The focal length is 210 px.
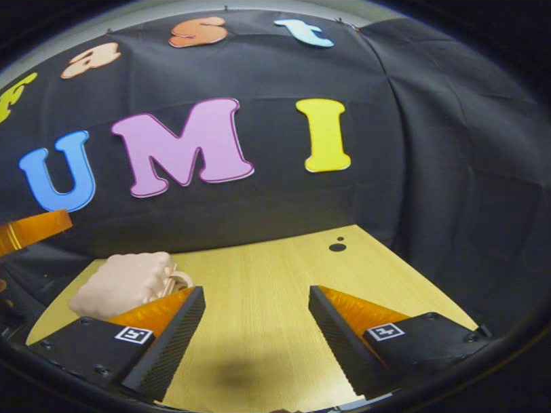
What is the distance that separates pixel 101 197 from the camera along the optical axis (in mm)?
466

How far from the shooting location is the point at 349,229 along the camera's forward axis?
0.744 m

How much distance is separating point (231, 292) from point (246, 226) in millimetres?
252

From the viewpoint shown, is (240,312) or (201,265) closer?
(240,312)

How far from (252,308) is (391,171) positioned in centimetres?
73.3

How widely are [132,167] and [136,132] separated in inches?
4.58

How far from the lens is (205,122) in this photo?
474 millimetres

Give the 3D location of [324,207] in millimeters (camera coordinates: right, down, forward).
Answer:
(172, 3, 702)

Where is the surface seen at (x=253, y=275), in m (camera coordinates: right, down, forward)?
(-0.059, 0.220, 0.548)

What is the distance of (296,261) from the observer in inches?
23.29

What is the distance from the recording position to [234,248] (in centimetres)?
70.3

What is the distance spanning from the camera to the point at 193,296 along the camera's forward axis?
116 mm

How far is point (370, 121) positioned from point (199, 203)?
25.55 inches

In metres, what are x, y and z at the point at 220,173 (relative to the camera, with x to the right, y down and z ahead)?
(-0.151, -0.105, 0.552)

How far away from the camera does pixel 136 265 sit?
358mm

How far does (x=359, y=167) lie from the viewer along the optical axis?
0.661 meters

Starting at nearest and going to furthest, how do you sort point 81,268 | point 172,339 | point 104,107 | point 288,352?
point 172,339 < point 288,352 < point 104,107 < point 81,268

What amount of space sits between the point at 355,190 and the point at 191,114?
597 mm

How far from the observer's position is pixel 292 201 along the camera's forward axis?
656 millimetres

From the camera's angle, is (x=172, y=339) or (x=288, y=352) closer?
(x=172, y=339)

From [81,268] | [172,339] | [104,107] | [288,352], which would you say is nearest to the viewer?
[172,339]

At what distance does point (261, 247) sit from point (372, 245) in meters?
0.383

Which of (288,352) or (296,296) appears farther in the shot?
(296,296)
